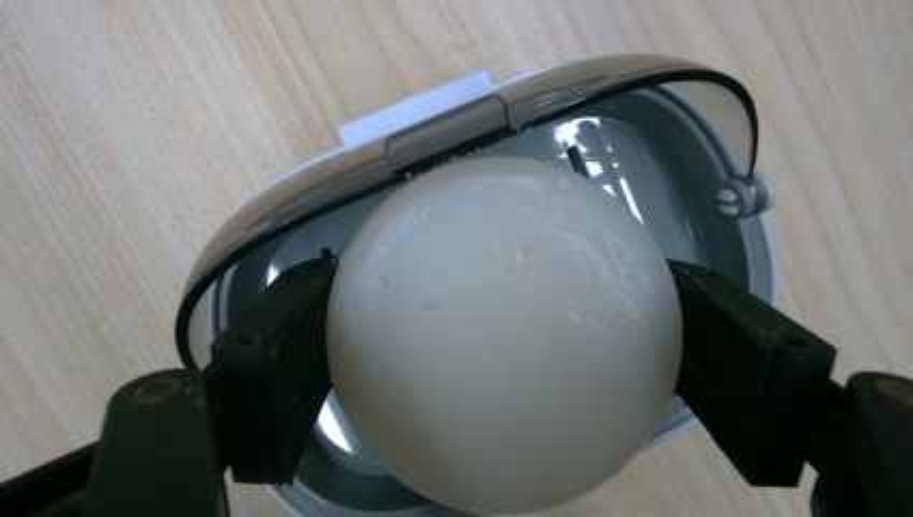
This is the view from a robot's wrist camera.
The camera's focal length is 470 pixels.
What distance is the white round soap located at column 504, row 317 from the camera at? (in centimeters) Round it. 8
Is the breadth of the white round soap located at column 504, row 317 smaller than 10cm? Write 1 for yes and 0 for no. 1
